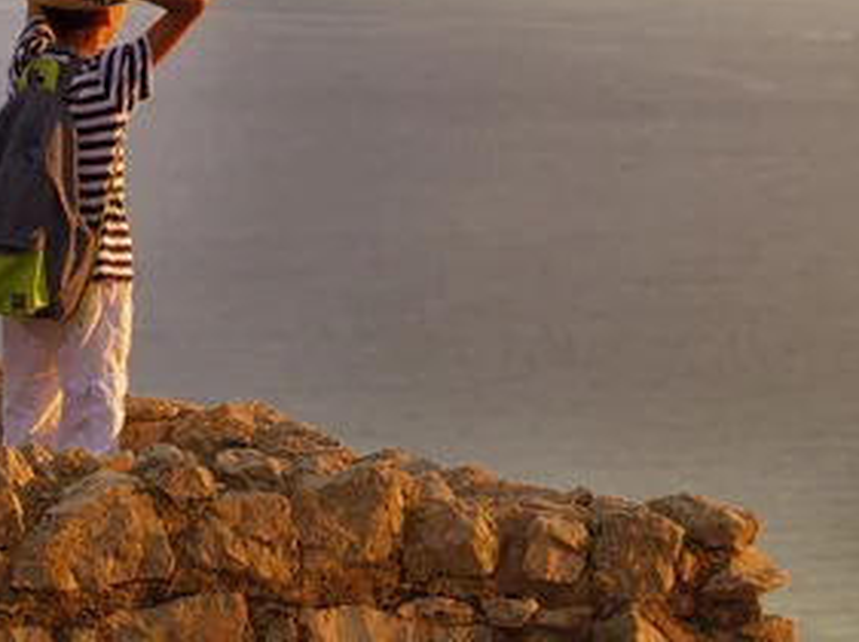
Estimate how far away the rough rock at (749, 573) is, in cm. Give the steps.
Endpoints: (700, 591), (786, 572)
Actual size ≈ 18.8 cm
Size in pixels = √((786 − 700)² + (591 − 572)²) = 88 px
Focal length ≈ 2900 px
Distance from the camera = focal length × actual size ÷ size in pixels = 2900 × 18.8 ÷ 88 = 619.5 cm
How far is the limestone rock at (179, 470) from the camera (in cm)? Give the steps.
Endpoints: (135, 458), (217, 492)
Actual size ≈ 17.9 cm
Size in pixels = √((217 − 135)² + (492 − 458)²) = 89 px
Distance from the camera = focal length × actual size ÷ size in pixels = 2900 × 17.9 ÷ 89 = 583.3 cm
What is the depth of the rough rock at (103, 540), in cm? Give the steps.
Endpoints: (13, 560), (175, 561)
Actual size ≈ 32.4 cm
Size in pixels = √((175 − 13)² + (561 − 560)²) = 162 px
Distance from the camera = focal length × actual size ÷ size in pixels = 2900 × 32.4 ÷ 162 = 580.0 cm
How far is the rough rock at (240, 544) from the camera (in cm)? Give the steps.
Endpoints: (185, 548), (297, 548)
Actual size ≈ 22.8 cm
Size in pixels = 297 − 185 = 112 px
Distance from the camera = focal length × actual size ÷ size in pixels = 2900 × 22.8 ÷ 112 = 590.4 cm
